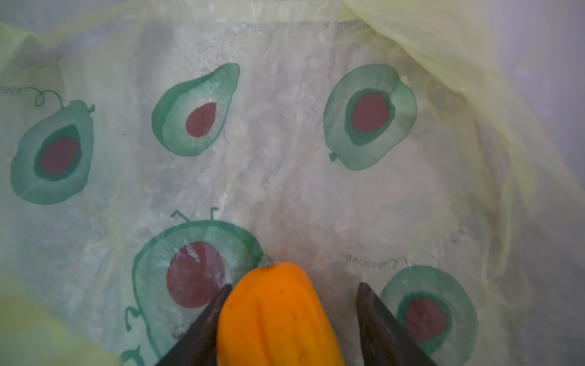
### distance camera the orange oblong fruit at (278, 317)
Use millimetres.
Approximately 73 mm

### Find the distance between the surface at (111, 223) and the camera. Use millimetres.
Approximately 103 mm

### what is distance of the surface at (210, 167) to the camera
Use millimetres.
Approximately 107 mm

### Is the camera more than 200 mm away from the surface at (523, 60)? Reply YES or NO.
NO

### Estimate the camera's range to the surface at (537, 292). Use millimetres.
Approximately 100 mm

### i need the depth for the surface at (494, 56)
Use millimetres.
Approximately 115 mm

### What's the straight distance from the surface at (537, 292) over to the surface at (111, 223)? Use millimetres.
Approximately 214 mm

### distance from camera to the surface at (346, 87)? Use millimetres.
Approximately 112 mm

